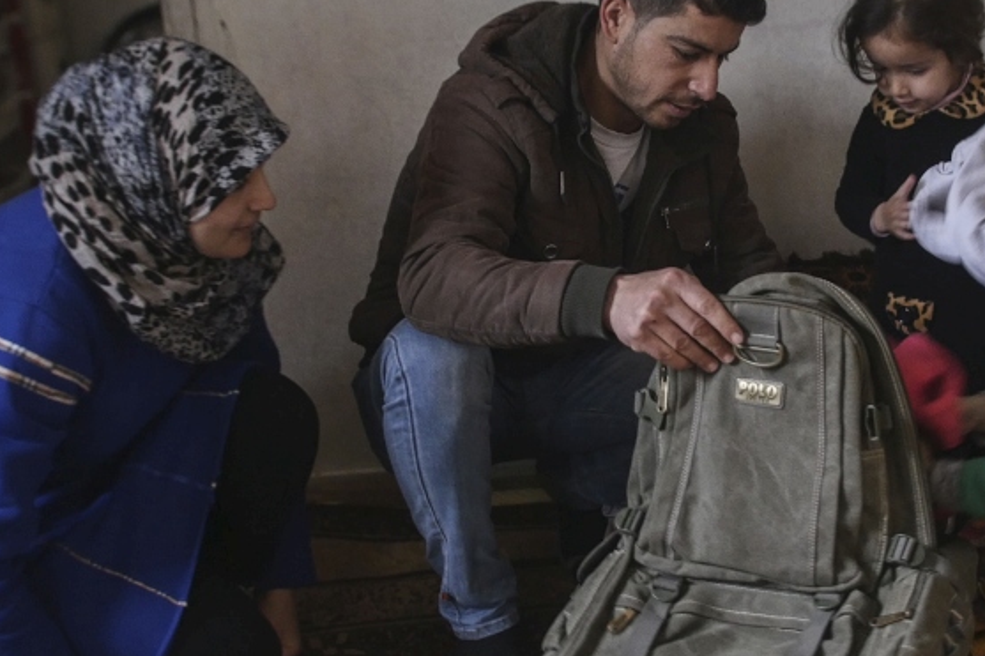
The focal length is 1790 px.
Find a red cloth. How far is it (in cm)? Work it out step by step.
Position in the image: (932, 388)
Edge pixels: (916, 335), (950, 448)
Size in pixels = √((950 - 916)² + (448 - 335)²) = 118 px
Physical size ≈ 13.4 cm
Depth = focal length · physical size / size in pixels = 1790 · 13.4 / 118 = 203.3 cm
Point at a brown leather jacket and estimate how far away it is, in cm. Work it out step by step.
Position in the image: (547, 200)
Edge pixels: (384, 236), (738, 158)
Size in pixels = √((738 - 384)² + (236 - 158)²) = 362 px
Physical size ≈ 43.8 cm
Depth = focal length · physical size / size in pixels = 1790 · 43.8 / 362 = 216.6 cm
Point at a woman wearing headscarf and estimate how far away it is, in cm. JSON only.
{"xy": [98, 427], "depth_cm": 202.5}
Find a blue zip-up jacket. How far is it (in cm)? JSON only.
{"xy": [39, 465], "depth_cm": 191.4}
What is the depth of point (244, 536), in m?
2.219
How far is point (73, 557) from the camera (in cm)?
201.7
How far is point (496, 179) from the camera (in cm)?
212.9
